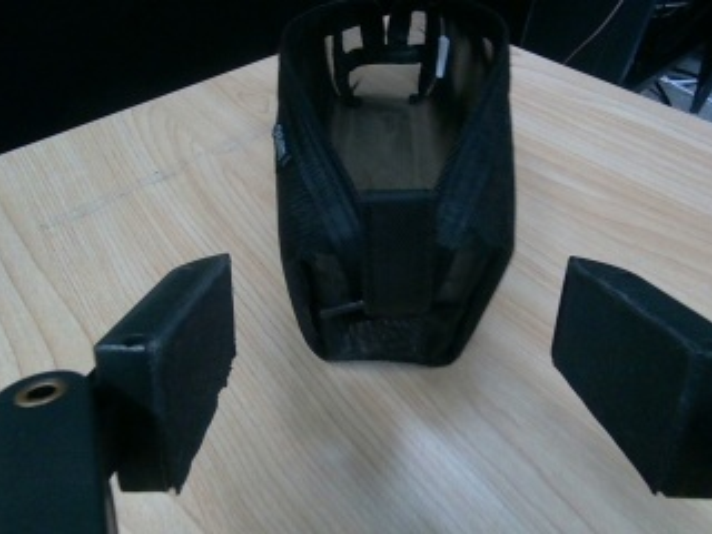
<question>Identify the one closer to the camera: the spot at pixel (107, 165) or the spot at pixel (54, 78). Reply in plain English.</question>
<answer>Looks like the spot at pixel (107, 165).</answer>
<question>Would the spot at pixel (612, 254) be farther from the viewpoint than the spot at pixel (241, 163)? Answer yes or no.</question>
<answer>No.</answer>
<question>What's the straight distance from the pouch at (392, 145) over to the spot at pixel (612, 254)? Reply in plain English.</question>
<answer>Looks like 126 mm.</answer>
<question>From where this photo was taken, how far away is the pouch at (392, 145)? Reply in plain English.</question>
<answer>About 274 mm.</answer>
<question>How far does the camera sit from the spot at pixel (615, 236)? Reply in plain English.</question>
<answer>Somewhere near 227 mm.</answer>
